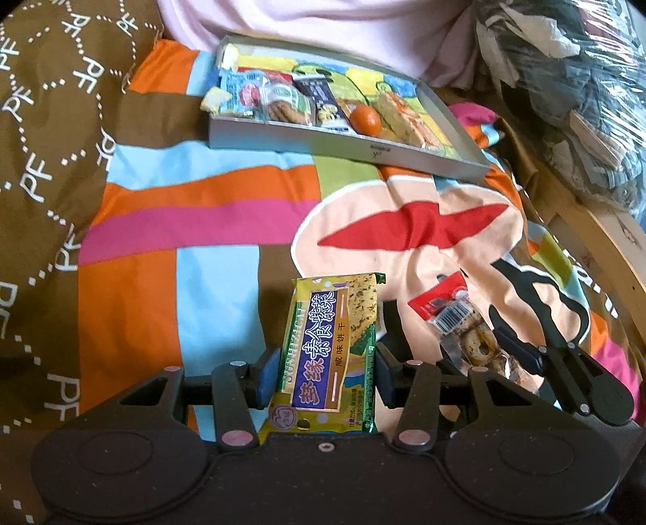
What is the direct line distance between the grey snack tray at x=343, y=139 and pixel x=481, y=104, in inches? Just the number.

18.5

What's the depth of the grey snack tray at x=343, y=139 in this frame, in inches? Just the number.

10.5

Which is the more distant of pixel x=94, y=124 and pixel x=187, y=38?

pixel x=187, y=38

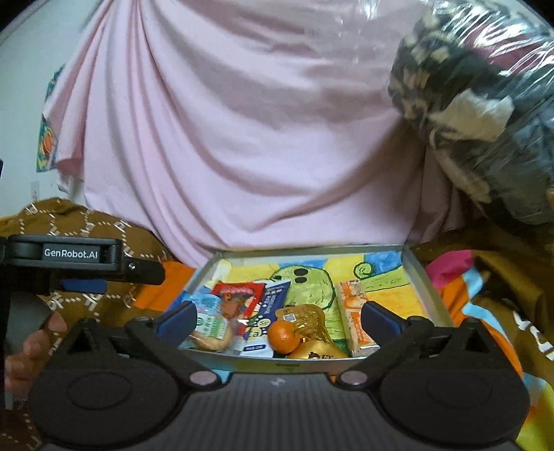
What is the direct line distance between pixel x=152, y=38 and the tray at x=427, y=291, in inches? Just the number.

29.6

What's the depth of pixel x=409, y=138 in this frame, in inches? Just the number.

17.9

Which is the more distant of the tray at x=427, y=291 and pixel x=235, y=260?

pixel x=235, y=260

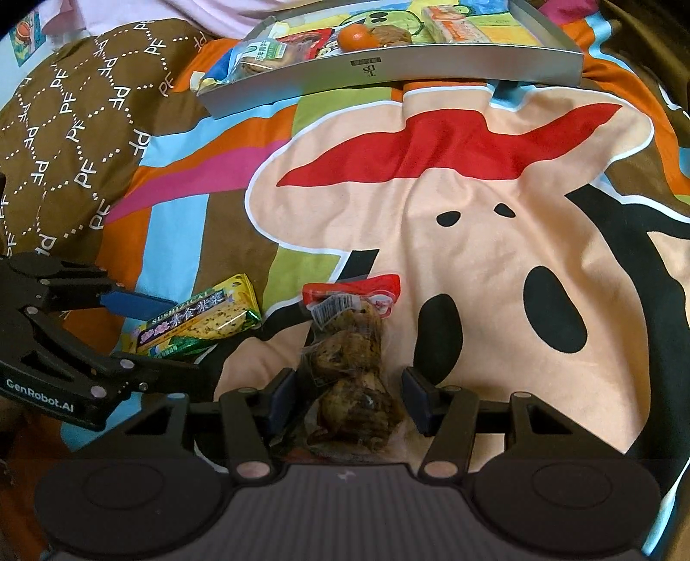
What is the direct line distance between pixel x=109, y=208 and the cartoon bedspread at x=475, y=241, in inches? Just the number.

13.2

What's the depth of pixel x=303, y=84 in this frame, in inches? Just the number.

8.9

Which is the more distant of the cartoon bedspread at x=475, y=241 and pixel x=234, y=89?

pixel x=234, y=89

